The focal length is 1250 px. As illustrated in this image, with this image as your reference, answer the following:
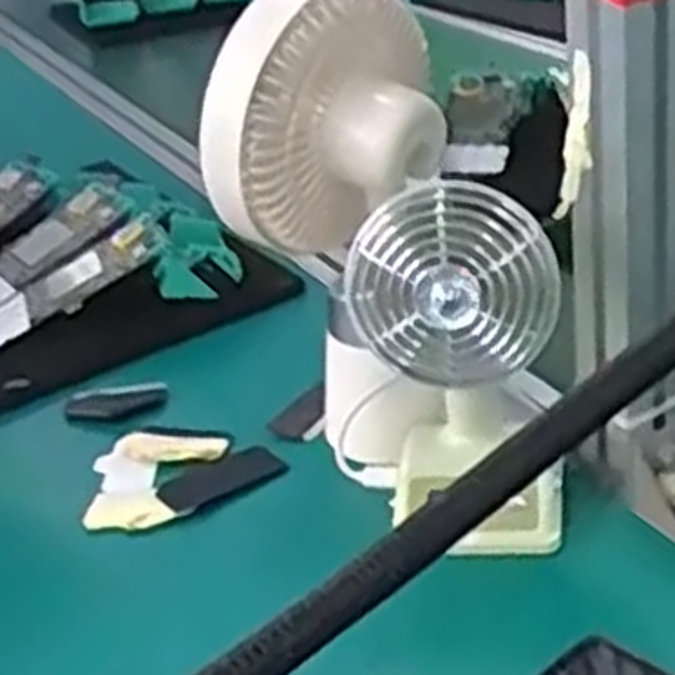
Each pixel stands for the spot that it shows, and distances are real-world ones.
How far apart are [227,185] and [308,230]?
0.06 m

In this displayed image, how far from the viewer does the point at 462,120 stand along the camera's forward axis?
114.4 centimetres

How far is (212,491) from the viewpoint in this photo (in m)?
0.68

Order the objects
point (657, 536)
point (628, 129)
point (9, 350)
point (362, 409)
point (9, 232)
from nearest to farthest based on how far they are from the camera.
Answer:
point (628, 129), point (657, 536), point (362, 409), point (9, 350), point (9, 232)

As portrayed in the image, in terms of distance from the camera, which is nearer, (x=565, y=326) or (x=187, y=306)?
(x=565, y=326)

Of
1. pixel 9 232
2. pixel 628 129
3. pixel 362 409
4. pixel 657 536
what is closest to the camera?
pixel 628 129

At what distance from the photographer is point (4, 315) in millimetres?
870

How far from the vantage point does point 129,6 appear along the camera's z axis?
1655mm

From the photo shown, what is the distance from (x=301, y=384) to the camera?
2.444ft

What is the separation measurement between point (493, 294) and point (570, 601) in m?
0.16

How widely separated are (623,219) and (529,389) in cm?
18.2

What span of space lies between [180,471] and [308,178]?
0.19m

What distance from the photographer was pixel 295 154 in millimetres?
612

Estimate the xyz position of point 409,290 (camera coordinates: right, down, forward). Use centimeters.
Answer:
(3.2, -2.1, 55.4)

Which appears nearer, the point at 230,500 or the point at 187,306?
the point at 230,500

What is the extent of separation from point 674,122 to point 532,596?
233mm

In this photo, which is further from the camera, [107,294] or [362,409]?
[107,294]

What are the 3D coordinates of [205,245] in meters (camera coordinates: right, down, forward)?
(-0.091, -0.064, 0.871)

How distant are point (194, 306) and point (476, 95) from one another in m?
0.41

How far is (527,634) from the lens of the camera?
0.60 metres

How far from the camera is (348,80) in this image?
626 millimetres

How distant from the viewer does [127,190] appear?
0.94m

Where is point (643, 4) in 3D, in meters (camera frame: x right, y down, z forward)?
(0.125, -0.137, 0.506)
